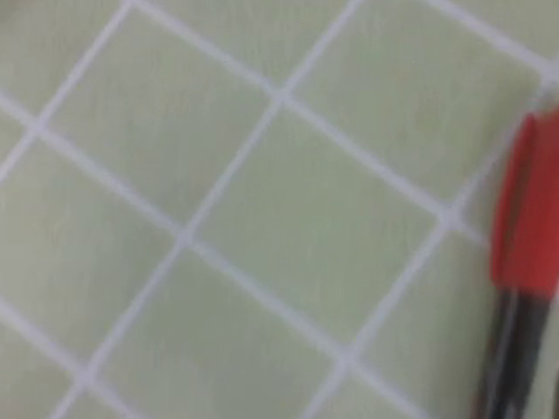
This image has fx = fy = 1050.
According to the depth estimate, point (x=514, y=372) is twenty-two centimetres from the camera.
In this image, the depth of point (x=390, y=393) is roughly twenty-three centimetres.
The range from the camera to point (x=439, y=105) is twenty-five centimetres.
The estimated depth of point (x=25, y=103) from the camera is twenty-six centimetres.
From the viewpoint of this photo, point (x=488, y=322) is twenty-three centimetres away.
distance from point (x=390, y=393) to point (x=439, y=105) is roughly seven centimetres
